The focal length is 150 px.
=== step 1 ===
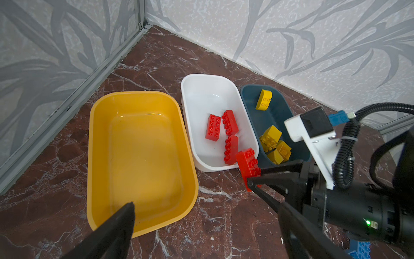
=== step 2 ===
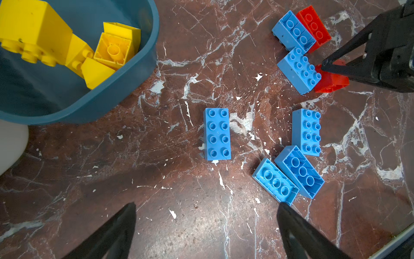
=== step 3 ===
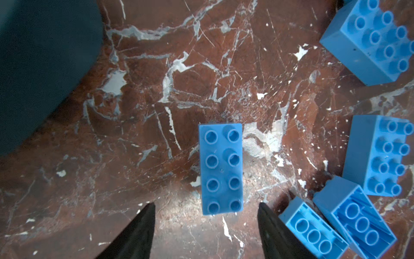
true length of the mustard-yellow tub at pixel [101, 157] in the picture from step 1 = 24.6 centimeters
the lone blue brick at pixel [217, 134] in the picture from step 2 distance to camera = 18.8 centimeters
